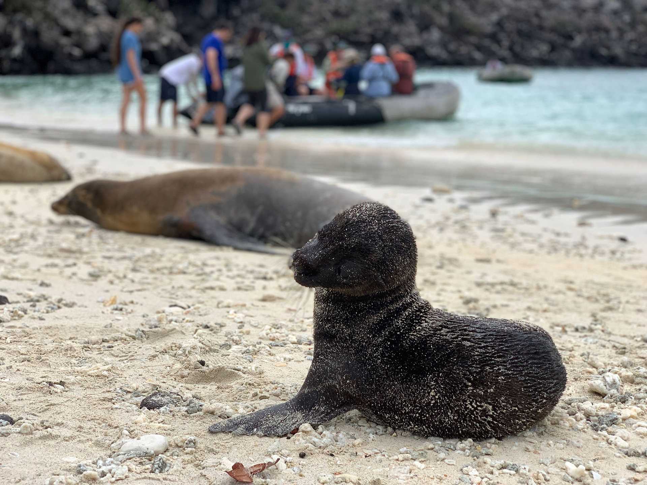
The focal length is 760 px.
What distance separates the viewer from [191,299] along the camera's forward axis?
4426mm

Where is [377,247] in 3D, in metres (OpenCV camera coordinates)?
(0.19, 0.02, 2.66)

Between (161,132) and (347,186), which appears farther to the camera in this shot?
(161,132)

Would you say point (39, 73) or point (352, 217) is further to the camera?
point (39, 73)

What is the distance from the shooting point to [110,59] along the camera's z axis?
57969 mm

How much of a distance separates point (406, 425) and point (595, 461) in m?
0.67

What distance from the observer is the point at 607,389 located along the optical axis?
3207 millimetres

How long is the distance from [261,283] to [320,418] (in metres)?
2.24

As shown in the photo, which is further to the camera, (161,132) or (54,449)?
(161,132)

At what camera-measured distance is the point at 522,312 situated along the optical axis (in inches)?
180

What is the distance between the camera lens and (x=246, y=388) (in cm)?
319

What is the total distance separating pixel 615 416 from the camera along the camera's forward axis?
2.97 meters

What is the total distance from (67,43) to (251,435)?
57.6 metres

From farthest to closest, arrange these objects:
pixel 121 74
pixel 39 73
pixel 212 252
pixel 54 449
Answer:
pixel 39 73
pixel 121 74
pixel 212 252
pixel 54 449

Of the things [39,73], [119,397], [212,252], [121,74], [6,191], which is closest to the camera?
[119,397]

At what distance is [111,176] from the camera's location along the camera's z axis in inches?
382

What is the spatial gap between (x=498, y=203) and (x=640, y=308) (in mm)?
3972

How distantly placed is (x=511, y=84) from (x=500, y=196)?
43.1 meters

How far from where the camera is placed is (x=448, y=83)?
22.4 metres

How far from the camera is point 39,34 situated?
53.7 m

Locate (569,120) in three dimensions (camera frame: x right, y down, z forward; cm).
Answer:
(747, -370, 2302)

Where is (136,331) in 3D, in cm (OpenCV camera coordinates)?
(-91, 44, 370)

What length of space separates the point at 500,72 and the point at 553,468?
50897 millimetres
